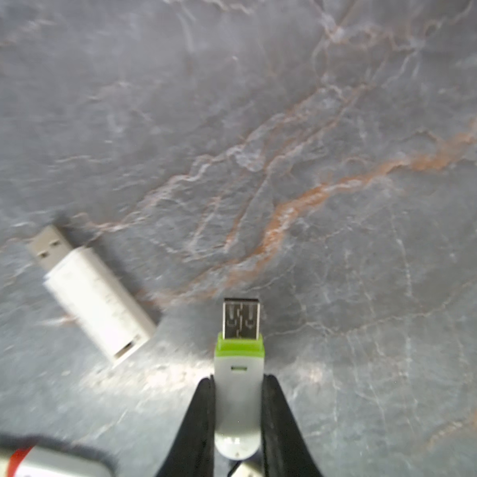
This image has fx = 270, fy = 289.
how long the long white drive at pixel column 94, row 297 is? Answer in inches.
Around 2.1 in long.
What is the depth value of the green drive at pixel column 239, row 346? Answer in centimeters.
About 8.9 cm from the camera.
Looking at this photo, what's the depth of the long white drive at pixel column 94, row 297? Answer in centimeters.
About 9.8 cm.
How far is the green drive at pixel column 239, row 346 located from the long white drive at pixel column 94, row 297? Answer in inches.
It comes to 2.2 in.
